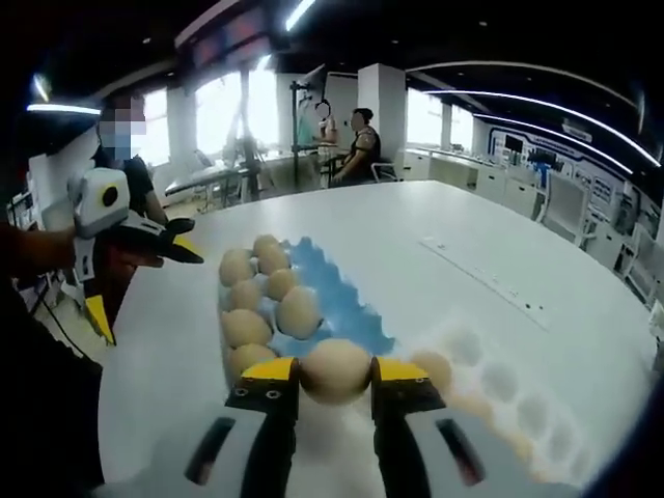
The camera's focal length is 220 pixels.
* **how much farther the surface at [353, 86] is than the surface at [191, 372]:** 352.6 cm
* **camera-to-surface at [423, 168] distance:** 282.7 cm
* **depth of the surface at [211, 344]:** 20.4 cm
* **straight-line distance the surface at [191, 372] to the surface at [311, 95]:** 193.0 cm
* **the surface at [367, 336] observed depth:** 19.4 cm
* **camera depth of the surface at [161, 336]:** 20.1 cm
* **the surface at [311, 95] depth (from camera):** 144.7 cm
